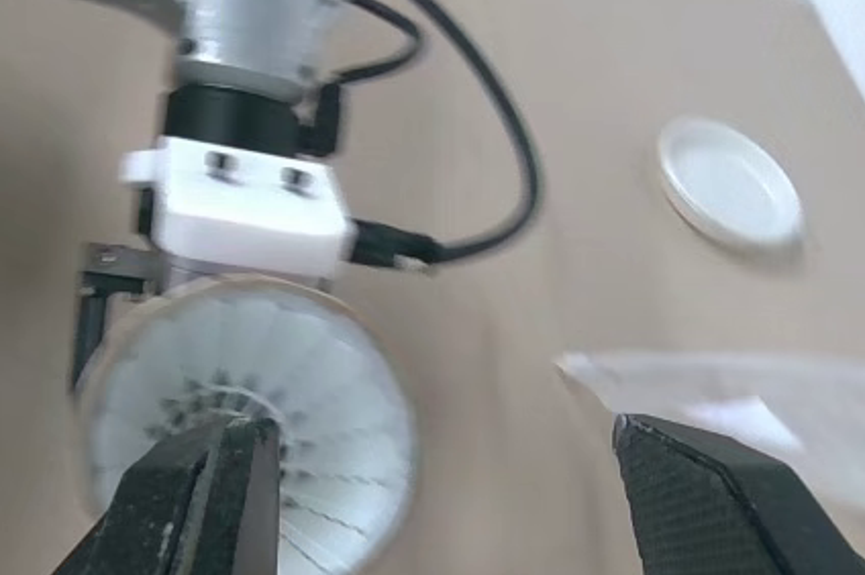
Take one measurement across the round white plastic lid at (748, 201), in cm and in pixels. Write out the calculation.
True size ≈ 10.9 cm
Edge pixels: (660, 142), (799, 235)
Size in pixels = √((799 − 660)² + (235 − 142)²) = 167 px
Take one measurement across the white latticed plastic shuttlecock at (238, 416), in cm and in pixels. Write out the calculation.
True size ≈ 7.2 cm
Edge pixels: (101, 350), (408, 499)
Size in pixels = √((408 − 101)² + (499 − 350)²) = 341 px
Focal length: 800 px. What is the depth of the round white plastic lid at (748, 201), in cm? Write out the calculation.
Depth = focal length × true size / size in pixels = 800 × 10.9 / 167 = 52.2 cm
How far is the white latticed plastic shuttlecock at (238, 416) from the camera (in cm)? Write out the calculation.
Depth = focal length × true size / size in pixels = 800 × 7.2 / 341 = 16.9 cm
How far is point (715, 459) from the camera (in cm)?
7.9
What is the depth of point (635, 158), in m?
0.51
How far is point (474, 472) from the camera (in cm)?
34.5
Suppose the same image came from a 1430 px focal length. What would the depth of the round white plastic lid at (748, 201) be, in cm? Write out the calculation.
Depth = focal length × true size / size in pixels = 1430 × 10.9 / 167 = 93.3 cm
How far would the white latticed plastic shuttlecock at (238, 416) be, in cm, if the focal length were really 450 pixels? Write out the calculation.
Depth = focal length × true size / size in pixels = 450 × 7.2 / 341 = 9.5 cm
